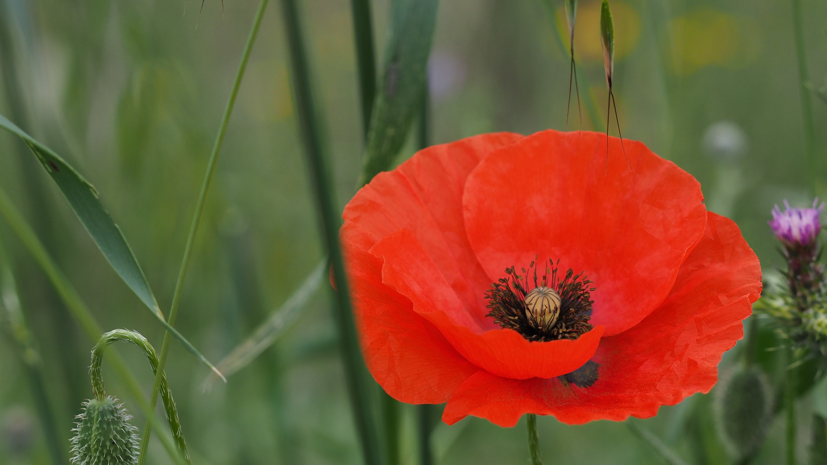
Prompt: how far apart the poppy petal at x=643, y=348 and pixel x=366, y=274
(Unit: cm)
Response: Roughly 4.9 cm

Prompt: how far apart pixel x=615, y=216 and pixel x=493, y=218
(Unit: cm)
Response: Roughly 2.2 cm

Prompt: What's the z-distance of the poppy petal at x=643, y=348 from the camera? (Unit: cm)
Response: Roughly 19.7 cm

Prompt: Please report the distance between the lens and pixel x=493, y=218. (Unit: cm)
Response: Roughly 20.6 cm

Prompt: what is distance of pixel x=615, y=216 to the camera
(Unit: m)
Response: Roughly 0.204 m

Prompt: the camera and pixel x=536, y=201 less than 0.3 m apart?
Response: Yep

